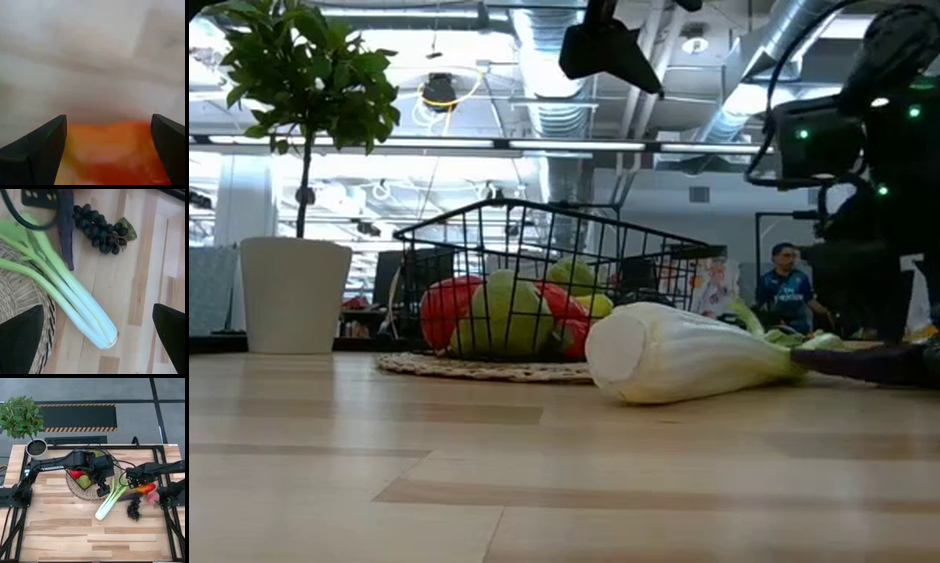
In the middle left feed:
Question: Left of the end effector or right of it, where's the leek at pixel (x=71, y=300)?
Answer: Left

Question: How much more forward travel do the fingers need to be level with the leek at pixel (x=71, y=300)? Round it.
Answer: 19 cm

